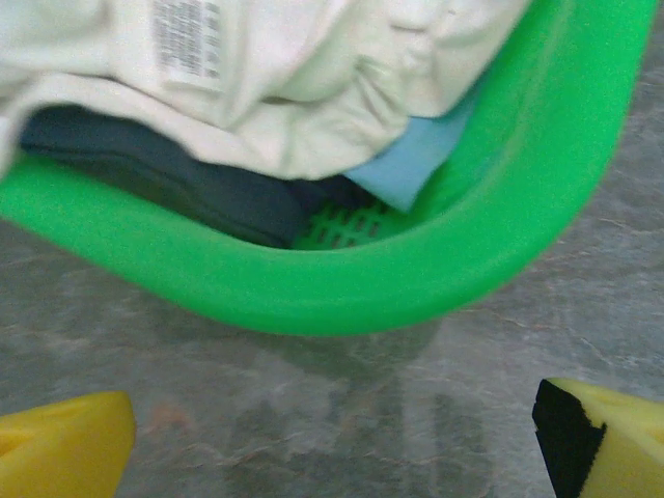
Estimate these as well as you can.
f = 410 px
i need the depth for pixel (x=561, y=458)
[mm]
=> Around 84mm.
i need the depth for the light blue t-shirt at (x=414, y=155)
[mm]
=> Around 168mm.
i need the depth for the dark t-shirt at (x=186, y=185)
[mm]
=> Around 100mm.
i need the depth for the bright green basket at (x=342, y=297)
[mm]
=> Around 75mm.
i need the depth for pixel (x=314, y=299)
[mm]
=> Around 75mm.
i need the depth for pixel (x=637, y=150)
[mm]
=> Around 184mm.
